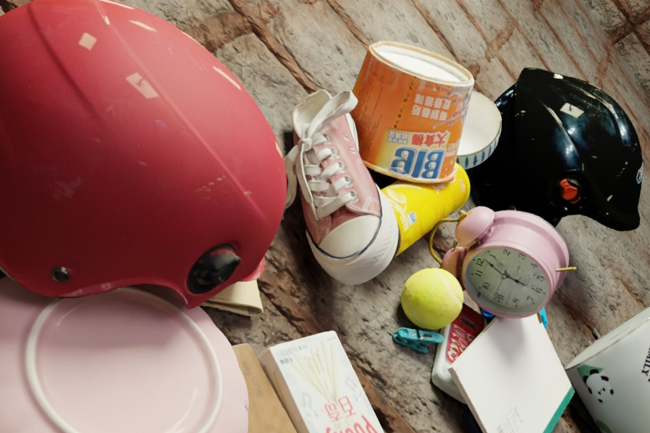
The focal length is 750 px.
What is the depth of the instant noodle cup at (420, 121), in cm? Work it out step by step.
Endpoints: (422, 48), (393, 177)
True span: about 14.8 cm
Apparent span = sqrt((422 - 393)^2 + (177 - 48)^2) = 132 px
Depth = focal length * true span / apparent span = 750 * 14.8 / 132 = 84.1 cm
